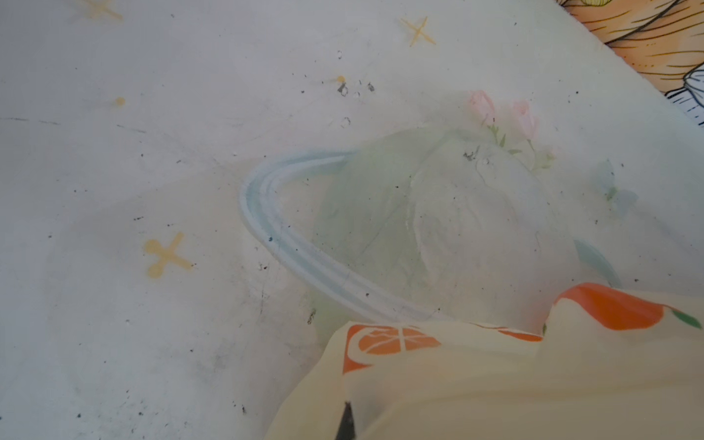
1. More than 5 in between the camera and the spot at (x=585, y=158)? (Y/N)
Y
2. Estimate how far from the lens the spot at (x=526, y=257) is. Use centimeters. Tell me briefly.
The distance between the lens and the spot at (x=526, y=257) is 22.6 cm.
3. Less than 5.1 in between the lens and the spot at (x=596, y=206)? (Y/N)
N
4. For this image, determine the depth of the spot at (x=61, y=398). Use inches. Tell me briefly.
The spot at (x=61, y=398) appears at a camera distance of 5.9 in.
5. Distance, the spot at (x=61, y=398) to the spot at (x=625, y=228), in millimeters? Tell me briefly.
The 3D distance between the spot at (x=61, y=398) and the spot at (x=625, y=228) comes to 368 mm.
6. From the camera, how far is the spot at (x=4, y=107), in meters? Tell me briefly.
The depth of the spot at (x=4, y=107) is 0.171 m.
